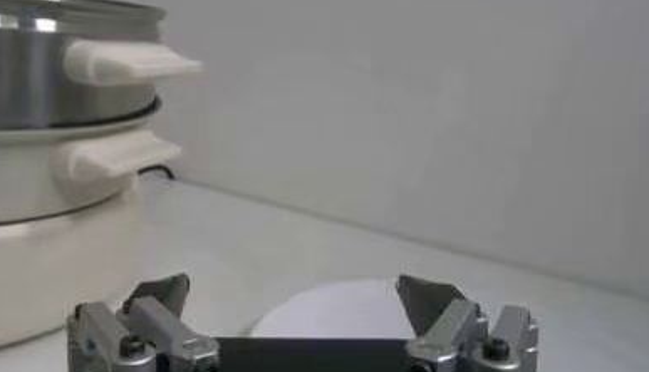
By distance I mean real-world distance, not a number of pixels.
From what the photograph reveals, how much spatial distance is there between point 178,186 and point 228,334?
335 millimetres

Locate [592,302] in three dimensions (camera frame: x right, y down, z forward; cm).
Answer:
(26.7, 11.6, 58.5)

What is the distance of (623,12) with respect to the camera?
1.811 ft

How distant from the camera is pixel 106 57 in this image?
11.27 inches

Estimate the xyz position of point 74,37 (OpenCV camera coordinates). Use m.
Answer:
(-0.141, -0.084, 0.293)

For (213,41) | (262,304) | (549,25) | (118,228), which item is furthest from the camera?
(213,41)

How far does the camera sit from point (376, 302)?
0.45 metres

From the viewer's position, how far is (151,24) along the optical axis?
1.178 ft

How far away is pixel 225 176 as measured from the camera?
2.317 feet

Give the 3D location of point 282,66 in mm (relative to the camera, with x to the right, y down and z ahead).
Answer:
(-52, -144, 651)

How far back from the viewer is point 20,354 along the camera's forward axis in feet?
1.11

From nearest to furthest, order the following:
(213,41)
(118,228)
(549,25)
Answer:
(118,228) → (549,25) → (213,41)

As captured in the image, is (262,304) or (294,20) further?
(294,20)

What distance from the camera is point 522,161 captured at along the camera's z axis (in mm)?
610

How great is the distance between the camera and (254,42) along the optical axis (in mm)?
652

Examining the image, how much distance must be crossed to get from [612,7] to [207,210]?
473 millimetres

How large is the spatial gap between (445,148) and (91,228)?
403 millimetres

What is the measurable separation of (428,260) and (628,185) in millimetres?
214

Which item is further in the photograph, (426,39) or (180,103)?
(180,103)

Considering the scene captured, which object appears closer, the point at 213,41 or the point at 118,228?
the point at 118,228

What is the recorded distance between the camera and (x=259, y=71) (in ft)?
2.16

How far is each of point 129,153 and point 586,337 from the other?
0.42 meters

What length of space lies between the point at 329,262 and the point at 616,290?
311 mm
